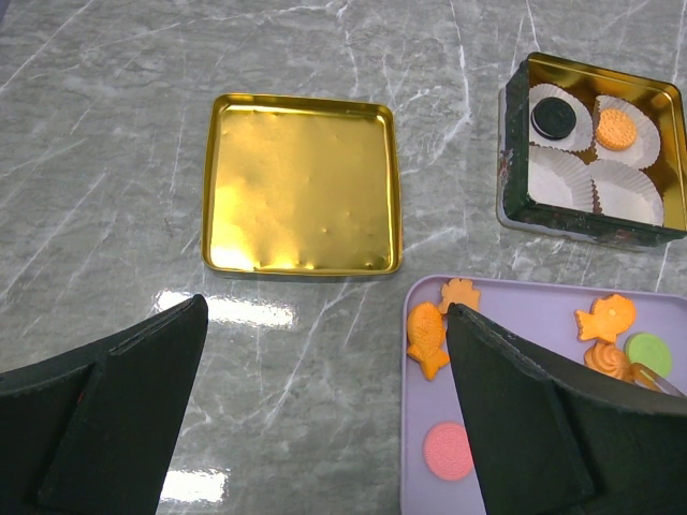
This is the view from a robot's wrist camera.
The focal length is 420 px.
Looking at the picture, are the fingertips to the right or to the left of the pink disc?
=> left
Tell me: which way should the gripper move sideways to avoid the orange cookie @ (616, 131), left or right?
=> left
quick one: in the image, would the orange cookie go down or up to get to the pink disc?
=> down
